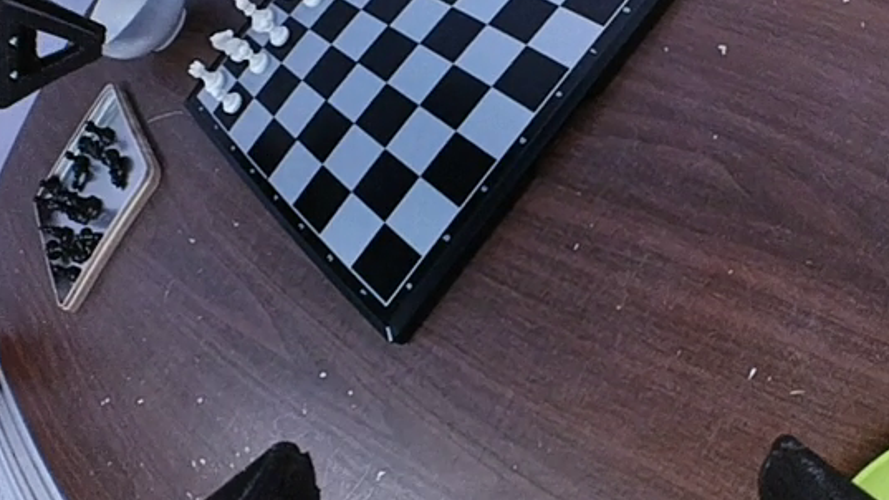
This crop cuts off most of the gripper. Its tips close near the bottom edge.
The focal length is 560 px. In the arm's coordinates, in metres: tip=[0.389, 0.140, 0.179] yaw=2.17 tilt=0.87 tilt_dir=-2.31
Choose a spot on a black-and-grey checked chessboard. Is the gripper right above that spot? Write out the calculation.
Black-and-grey checked chessboard: at (391, 131)
Where the gripper would land: (631, 438)
Offset right in the image: about -0.122 m
Offset up in the image: about 0.168 m
Image right, in the arm's axes = (cos(yaw), sin(yaw)) = (cos(2.17), sin(2.17)) = (-0.564, 0.826)
Image up, in the arm's axes = (-sin(yaw), cos(yaw)) = (-0.826, -0.564)
Move = offset right * image right + offset up * image up = -0.122 * (-0.564, 0.826) + 0.168 * (-0.826, -0.564) = (-0.070, -0.196) m
New position = tip + move = (0.389, 0.140) + (-0.070, -0.196) = (0.319, -0.056) m
Length of the move = sqrt((-0.070)^2 + (-0.196)^2) = 0.208 m
Lined up (within 0.02 m)? 0.208 >= 0.02, so no
